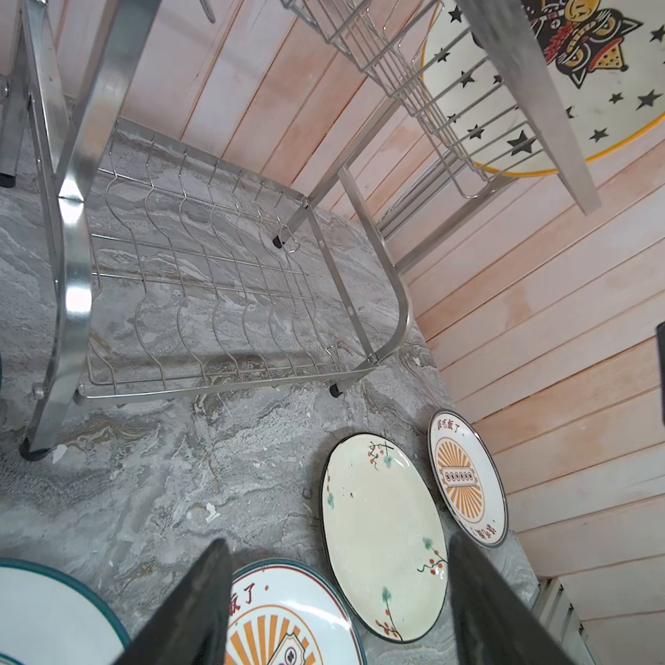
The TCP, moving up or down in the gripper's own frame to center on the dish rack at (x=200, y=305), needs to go 6.1 cm down.
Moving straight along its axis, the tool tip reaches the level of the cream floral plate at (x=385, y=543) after 21.1 cm.
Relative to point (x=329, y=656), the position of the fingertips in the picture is higher.
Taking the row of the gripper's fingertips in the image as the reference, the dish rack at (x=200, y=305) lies above it.
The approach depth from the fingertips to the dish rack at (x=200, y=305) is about 30.7 cm.
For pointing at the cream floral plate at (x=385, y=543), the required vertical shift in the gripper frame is down.
